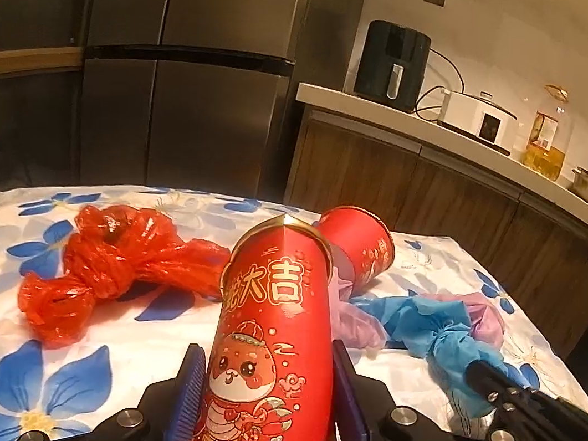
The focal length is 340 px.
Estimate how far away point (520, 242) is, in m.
0.725
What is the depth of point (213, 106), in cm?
76.6
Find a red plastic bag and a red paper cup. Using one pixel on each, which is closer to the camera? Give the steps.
Red plastic bag: pixel (121, 246), depth: about 19.3 cm
Red paper cup: pixel (262, 434), depth: about 8.3 cm
Depths: 8.3 < 19.3
Answer: red paper cup
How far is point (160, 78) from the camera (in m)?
0.781
